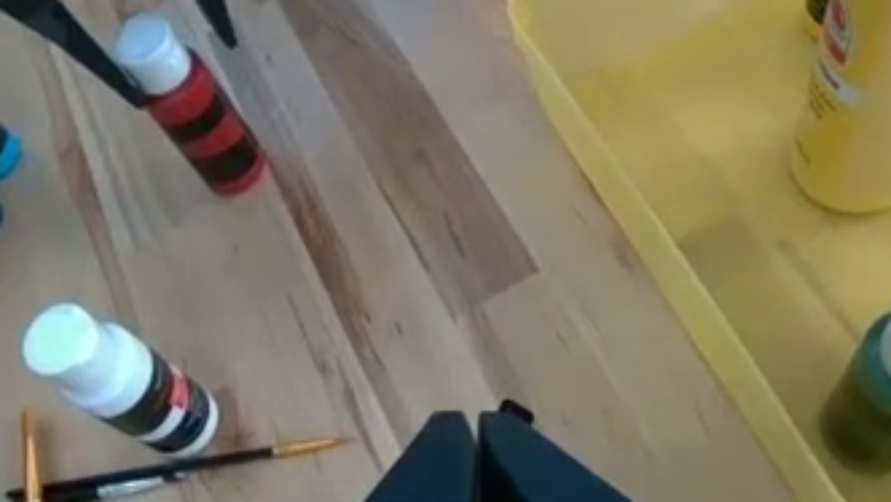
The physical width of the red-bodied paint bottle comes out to 3.1 centimeters.
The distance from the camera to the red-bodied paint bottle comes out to 37.7 centimeters.
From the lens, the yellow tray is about 41.1 centimeters away.
